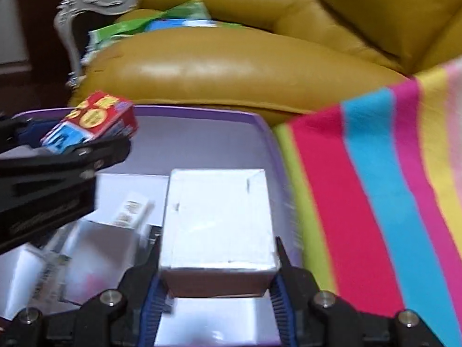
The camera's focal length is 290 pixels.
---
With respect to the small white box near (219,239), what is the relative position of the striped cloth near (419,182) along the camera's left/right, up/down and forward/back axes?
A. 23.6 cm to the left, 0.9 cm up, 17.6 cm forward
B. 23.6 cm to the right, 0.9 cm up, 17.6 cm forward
B.
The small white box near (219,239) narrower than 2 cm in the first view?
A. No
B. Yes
A.
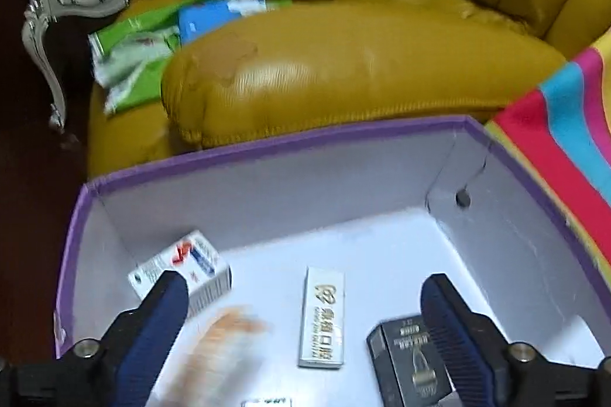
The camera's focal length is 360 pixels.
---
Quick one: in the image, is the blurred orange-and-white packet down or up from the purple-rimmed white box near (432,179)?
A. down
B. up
A.
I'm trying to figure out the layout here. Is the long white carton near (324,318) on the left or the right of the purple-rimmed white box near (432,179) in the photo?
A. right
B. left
B.
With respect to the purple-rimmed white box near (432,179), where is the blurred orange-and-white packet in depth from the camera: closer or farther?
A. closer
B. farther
A.
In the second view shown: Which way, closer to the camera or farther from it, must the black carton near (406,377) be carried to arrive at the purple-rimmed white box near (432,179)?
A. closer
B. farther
B.
